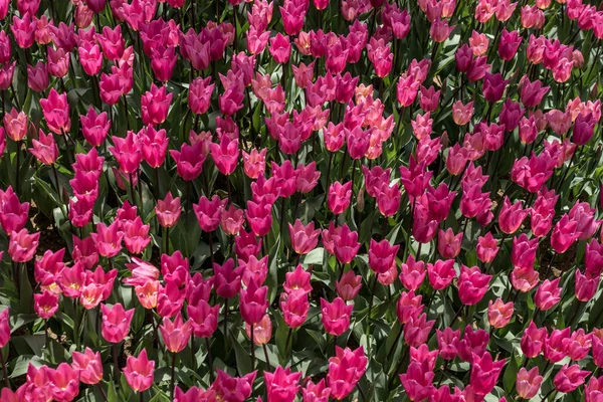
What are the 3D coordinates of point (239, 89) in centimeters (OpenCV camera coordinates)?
(-26, -47, 353)

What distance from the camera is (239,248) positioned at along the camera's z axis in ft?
9.04

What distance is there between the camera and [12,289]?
3039mm

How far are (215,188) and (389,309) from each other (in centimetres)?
121

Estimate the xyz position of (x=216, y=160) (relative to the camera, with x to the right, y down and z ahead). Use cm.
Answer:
(-32, -15, 318)

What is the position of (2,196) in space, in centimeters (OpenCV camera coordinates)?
(-102, -2, 287)

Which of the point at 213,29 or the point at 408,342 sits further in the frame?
the point at 213,29

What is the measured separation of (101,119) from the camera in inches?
126

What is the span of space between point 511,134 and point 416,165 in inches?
33.9

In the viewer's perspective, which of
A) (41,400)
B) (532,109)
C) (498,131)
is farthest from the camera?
(532,109)

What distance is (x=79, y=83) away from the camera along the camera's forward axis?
161 inches

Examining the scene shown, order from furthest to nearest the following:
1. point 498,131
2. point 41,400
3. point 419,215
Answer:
1. point 498,131
2. point 419,215
3. point 41,400

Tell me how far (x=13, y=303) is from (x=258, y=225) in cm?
96

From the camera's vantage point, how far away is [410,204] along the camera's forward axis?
354cm

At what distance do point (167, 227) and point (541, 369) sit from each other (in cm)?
142

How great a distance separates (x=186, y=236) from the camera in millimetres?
3346

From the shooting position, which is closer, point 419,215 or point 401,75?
point 419,215

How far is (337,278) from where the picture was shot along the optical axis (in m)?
3.29

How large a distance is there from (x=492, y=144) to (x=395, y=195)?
25.1 inches

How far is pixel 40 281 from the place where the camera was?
2619mm

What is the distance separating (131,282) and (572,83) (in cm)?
279

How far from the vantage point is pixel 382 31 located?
168 inches

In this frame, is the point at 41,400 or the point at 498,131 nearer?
the point at 41,400
